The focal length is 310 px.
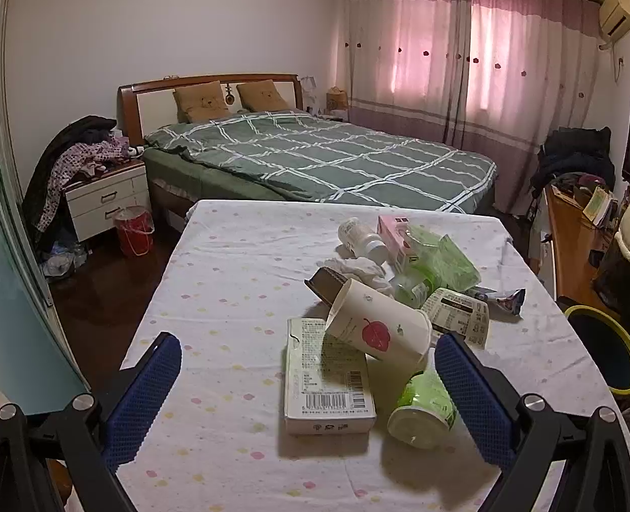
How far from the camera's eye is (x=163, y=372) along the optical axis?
9.2 cm

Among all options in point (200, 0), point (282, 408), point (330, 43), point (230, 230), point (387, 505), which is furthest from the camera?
point (330, 43)

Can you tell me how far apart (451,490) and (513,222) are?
298.5cm

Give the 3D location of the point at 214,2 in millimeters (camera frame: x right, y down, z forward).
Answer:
(-838, -2187, 1907)

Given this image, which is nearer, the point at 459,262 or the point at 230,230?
the point at 459,262

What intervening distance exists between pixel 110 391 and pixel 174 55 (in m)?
2.671

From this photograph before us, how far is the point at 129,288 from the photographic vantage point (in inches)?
58.15

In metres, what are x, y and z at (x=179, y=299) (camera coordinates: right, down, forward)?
(-0.172, 0.056, 0.368)

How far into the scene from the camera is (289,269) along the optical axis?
440 mm

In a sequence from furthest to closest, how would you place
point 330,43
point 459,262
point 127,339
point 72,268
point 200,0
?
1. point 330,43
2. point 200,0
3. point 72,268
4. point 127,339
5. point 459,262

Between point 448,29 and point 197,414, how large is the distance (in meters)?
3.530

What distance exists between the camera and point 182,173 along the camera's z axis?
1570 millimetres

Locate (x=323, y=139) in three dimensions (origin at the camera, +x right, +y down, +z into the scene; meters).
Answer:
(0.065, -0.824, 2.103)

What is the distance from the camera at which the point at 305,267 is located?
44.6 cm

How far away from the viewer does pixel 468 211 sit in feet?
4.052

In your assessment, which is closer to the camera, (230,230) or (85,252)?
(230,230)

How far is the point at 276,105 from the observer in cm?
262.3

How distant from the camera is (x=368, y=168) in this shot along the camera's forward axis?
1535mm

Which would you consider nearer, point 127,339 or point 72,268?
point 127,339

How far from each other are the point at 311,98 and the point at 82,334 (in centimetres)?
321.9

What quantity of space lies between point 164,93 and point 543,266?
263.1 centimetres

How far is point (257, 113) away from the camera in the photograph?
2.368 metres

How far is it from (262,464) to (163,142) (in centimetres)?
211.5
